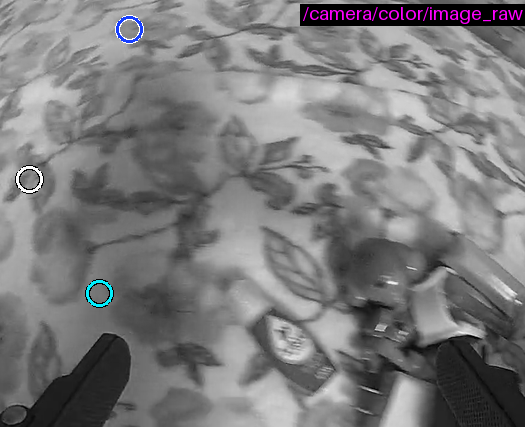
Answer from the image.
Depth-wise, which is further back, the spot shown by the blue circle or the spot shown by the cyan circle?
The spot shown by the blue circle
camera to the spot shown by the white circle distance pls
About 22.9 cm
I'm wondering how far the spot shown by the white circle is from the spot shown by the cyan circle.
About 10.6 cm
